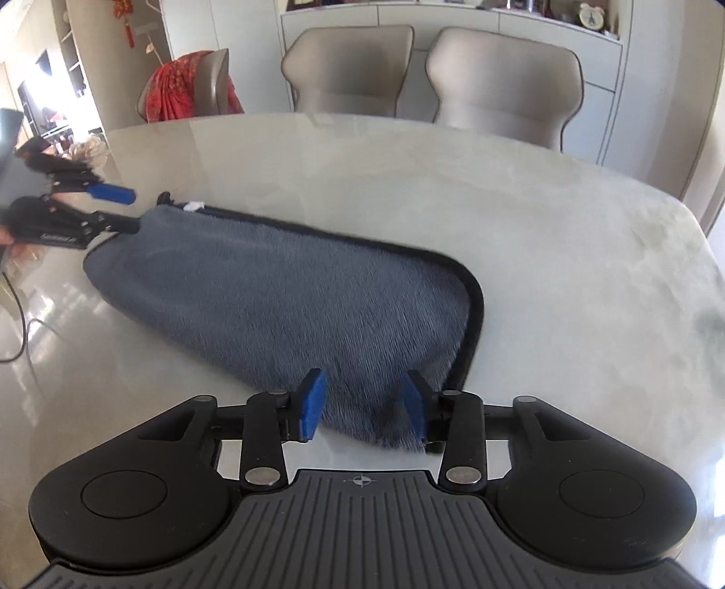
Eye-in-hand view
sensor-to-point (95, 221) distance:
24.3 cm
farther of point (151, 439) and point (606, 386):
point (606, 386)
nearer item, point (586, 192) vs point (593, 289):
point (593, 289)
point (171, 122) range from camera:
58.9 cm
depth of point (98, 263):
26.3 cm
